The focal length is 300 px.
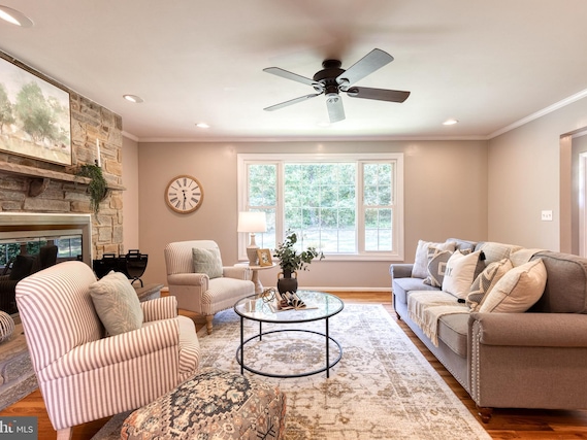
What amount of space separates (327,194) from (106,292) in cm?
358

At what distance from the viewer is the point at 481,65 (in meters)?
2.42

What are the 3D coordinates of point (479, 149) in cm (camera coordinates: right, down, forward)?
(284, -107, 459)

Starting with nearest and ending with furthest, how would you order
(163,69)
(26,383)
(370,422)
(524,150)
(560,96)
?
(370,422), (26,383), (163,69), (560,96), (524,150)

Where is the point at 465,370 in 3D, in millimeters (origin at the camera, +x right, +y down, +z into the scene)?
(1049, 918, 1828)

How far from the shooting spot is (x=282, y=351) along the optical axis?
258 cm

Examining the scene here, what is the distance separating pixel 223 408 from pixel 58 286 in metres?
1.03

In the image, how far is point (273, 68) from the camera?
1949mm

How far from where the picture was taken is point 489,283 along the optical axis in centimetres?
207

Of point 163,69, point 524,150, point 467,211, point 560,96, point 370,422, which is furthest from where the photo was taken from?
point 467,211

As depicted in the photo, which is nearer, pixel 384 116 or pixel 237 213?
pixel 384 116

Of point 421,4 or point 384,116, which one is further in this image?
point 384,116

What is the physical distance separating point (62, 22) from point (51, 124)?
43.3 inches

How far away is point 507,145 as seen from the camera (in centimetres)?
416

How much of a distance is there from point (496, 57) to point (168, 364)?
10.1ft

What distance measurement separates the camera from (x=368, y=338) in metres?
2.85

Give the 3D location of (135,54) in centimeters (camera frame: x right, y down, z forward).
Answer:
(-118, -124, 226)

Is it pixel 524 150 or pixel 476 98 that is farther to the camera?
pixel 524 150

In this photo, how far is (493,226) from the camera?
4486 mm

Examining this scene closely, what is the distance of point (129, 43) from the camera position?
6.96 feet

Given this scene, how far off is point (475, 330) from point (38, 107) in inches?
142

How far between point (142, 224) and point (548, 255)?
485 cm

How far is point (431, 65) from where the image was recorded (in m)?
2.43
